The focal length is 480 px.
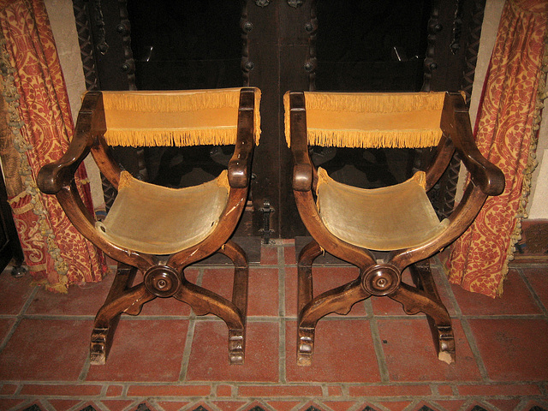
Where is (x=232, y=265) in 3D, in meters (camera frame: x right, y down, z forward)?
(-0.23, 0.33, 2.61)

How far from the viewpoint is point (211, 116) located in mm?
2160

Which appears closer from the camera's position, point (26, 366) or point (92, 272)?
point (26, 366)

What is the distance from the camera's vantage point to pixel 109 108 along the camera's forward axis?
6.92 feet

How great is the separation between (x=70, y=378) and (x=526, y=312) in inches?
83.1

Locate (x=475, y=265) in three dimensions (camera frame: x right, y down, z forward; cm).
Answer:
(100, 29, 235)

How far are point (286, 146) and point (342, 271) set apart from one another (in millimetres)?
730

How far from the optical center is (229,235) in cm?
188

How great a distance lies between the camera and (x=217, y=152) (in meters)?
2.58

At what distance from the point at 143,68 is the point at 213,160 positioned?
0.59 m

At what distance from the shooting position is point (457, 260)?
2418mm

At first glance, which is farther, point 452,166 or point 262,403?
point 452,166

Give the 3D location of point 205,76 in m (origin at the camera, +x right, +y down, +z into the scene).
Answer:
(-0.34, -0.64, 2.35)

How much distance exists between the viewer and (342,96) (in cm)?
211

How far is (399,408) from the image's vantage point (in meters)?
1.87

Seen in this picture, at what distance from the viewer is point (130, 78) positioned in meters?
2.30

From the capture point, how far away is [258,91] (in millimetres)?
2117

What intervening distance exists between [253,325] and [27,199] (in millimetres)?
1238

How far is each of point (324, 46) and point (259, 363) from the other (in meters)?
1.49

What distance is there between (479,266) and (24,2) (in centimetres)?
234

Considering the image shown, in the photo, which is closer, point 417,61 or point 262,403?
point 262,403
